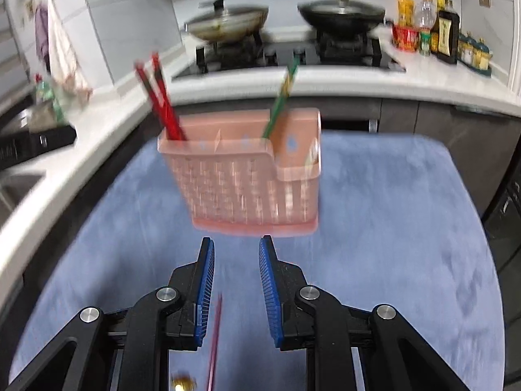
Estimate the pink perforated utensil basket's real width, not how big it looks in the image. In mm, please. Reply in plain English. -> Somewhere near 177mm.
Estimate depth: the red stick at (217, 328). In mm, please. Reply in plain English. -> Maybe 259mm.
